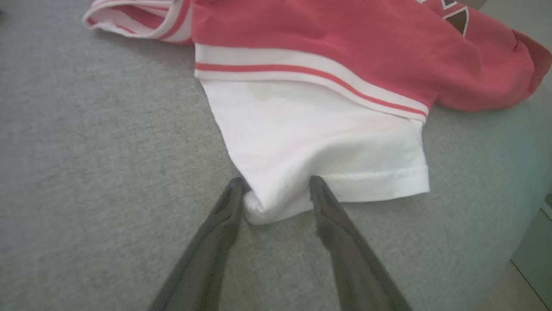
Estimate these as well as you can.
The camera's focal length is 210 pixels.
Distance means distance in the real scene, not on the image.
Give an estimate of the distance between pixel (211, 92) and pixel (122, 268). 9.3 cm
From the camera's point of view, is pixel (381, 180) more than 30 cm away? no
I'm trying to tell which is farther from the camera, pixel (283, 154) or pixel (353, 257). pixel (283, 154)
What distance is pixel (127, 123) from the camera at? 9.8 cm
